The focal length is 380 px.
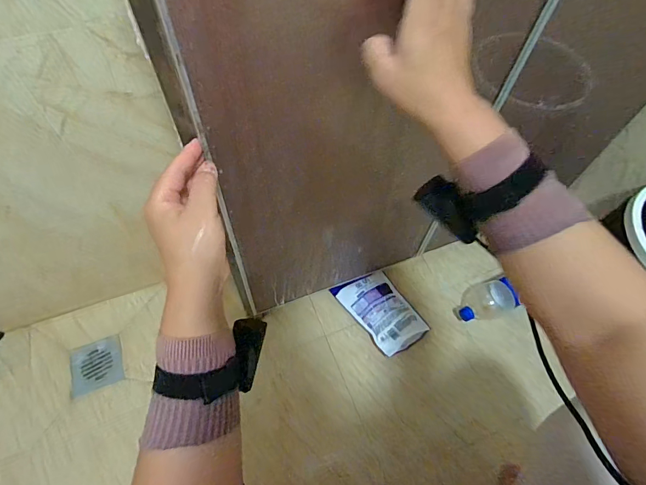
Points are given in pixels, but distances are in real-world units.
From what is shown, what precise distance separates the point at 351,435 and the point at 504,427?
29.2cm

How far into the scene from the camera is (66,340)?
31.03 inches

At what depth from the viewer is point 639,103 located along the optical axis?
0.690 metres

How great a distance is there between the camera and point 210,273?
12.88 inches

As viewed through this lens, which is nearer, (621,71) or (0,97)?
(0,97)

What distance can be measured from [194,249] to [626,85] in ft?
2.720

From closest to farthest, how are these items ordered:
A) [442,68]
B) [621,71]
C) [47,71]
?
[442,68]
[47,71]
[621,71]

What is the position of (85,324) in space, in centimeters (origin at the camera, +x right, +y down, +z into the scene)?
(-50.3, 17.4, 80.5)

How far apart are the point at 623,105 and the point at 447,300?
50.7 cm

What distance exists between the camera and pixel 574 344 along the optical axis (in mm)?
304

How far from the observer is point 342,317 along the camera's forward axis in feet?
2.766

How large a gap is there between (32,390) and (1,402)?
2.24 inches

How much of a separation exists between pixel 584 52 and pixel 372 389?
798mm

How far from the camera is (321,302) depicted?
860 millimetres

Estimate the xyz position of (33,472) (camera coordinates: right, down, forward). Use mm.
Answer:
(-530, 421, 696)

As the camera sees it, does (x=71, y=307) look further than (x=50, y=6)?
Yes

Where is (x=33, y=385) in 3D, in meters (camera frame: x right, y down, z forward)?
(-0.577, 0.286, 0.759)

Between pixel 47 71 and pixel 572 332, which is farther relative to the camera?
pixel 47 71

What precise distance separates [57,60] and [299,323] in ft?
2.002

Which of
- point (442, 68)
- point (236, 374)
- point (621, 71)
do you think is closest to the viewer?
point (442, 68)

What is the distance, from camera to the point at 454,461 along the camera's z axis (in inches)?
27.82

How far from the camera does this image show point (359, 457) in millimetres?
717

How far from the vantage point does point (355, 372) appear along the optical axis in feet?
2.592
